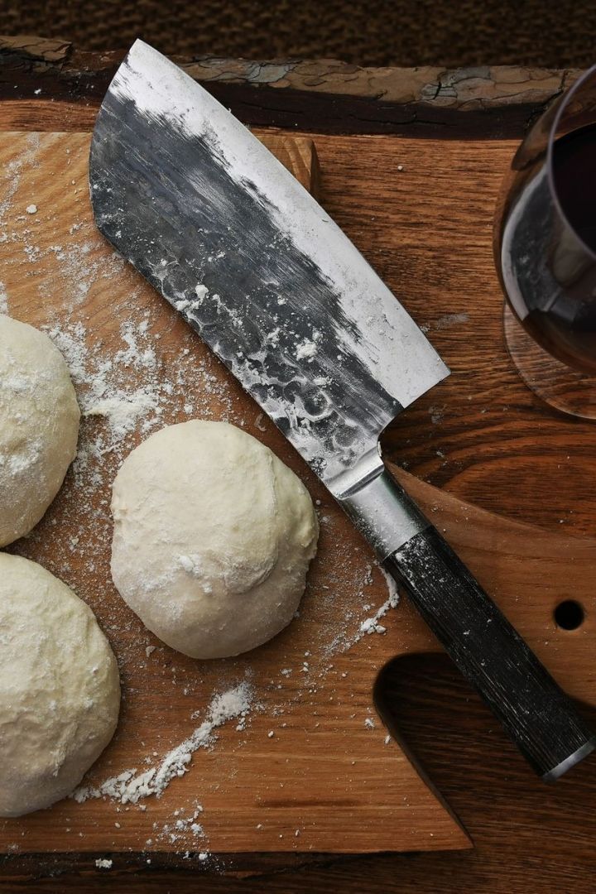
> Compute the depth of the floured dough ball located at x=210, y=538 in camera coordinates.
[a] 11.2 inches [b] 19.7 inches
[b] 19.7 inches
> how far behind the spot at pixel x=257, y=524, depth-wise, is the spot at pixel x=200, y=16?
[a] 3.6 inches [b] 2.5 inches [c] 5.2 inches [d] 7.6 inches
[c] 5.2 inches
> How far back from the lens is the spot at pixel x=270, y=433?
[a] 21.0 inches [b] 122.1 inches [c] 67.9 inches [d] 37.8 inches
[a] 21.0 inches
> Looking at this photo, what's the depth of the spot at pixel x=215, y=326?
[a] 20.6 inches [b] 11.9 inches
[a] 20.6 inches
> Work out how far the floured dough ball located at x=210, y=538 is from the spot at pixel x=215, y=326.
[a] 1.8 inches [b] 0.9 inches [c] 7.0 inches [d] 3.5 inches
[d] 3.5 inches
